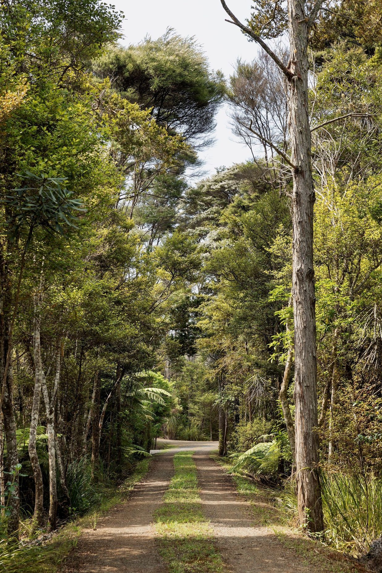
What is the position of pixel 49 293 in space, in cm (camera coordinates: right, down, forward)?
(-242, 12, 714)

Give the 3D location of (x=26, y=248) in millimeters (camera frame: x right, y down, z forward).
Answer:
(-1673, -387, 4234)

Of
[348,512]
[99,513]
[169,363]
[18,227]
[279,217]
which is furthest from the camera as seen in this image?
[169,363]

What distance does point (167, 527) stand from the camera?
671 centimetres

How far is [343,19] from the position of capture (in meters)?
11.6

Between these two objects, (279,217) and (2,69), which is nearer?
(2,69)

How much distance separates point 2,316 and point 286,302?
935cm

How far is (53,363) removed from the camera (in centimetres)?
884

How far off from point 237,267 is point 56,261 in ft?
31.6

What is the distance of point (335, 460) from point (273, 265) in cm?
759

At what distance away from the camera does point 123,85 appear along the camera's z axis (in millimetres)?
15133

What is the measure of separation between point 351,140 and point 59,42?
9.55m

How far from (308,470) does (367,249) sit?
497 centimetres

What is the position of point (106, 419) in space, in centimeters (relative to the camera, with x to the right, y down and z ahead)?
(-299, 470, 1470)

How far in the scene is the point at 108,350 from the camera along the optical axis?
1186 cm

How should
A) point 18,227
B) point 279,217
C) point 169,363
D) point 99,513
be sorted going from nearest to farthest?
1. point 18,227
2. point 99,513
3. point 279,217
4. point 169,363

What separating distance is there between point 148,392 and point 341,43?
14.6 metres

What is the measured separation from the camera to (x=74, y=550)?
5539mm

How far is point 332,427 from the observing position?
6.80 metres

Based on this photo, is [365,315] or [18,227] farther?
[365,315]

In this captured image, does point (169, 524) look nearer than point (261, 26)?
Yes

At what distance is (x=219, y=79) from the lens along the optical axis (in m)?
17.9

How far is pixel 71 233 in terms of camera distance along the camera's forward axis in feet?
17.1
